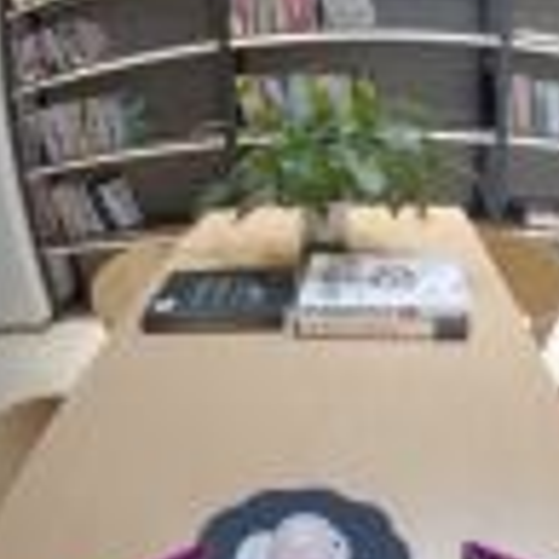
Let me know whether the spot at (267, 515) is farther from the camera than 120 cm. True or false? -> False.
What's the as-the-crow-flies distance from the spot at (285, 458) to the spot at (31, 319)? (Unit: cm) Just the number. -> 243.0
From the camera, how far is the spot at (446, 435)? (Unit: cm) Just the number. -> 55.9
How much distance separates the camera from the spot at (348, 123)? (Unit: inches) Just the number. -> 35.8
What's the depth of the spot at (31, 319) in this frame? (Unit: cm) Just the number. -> 255.1
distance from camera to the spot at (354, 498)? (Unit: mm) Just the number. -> 485
